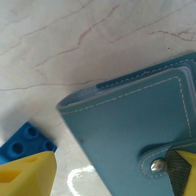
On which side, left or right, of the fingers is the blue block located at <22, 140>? Left
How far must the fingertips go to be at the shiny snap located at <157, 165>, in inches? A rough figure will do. 1 in
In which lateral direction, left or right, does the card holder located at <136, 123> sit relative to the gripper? Right
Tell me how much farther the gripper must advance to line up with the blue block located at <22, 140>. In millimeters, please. 15 mm
